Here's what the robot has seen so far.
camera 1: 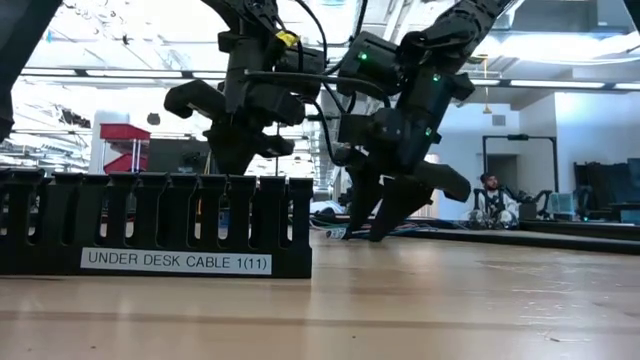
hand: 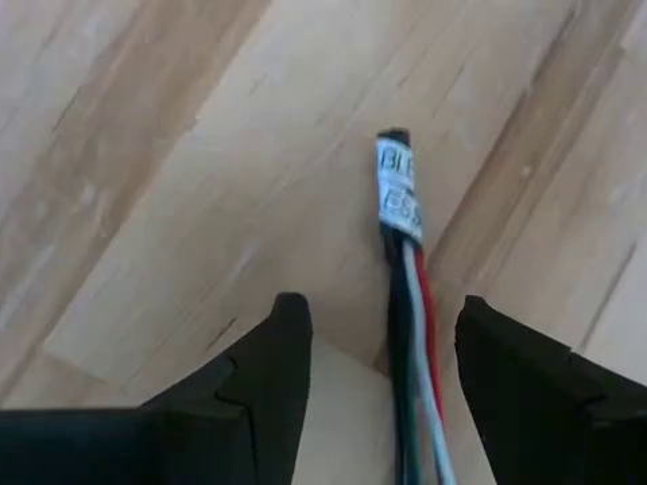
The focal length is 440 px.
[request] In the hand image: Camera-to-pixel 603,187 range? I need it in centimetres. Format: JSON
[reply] {"answer_cm": 10.6}
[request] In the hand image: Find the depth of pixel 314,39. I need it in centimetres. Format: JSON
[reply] {"answer_cm": 9.0}
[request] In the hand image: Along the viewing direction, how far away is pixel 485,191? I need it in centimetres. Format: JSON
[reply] {"answer_cm": 9.9}
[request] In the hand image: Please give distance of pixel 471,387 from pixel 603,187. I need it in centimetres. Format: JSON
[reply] {"answer_cm": 6.1}
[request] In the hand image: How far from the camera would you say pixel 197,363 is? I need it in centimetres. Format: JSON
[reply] {"answer_cm": 8.9}
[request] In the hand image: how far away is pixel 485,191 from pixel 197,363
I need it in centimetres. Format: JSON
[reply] {"answer_cm": 7.4}
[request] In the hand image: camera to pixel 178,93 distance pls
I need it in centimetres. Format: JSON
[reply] {"answer_cm": 8.6}
